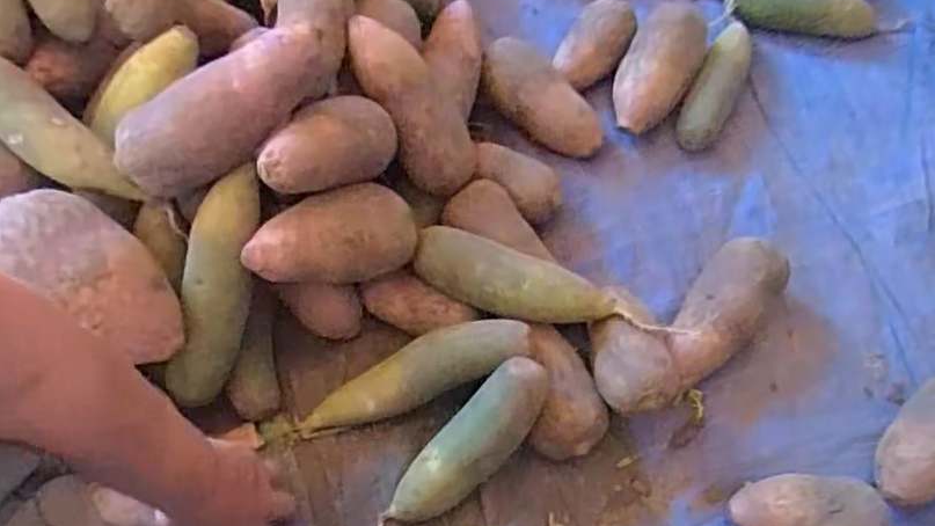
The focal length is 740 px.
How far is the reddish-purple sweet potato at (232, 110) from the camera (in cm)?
57.8
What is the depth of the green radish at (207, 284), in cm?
61.8
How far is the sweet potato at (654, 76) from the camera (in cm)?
81.3
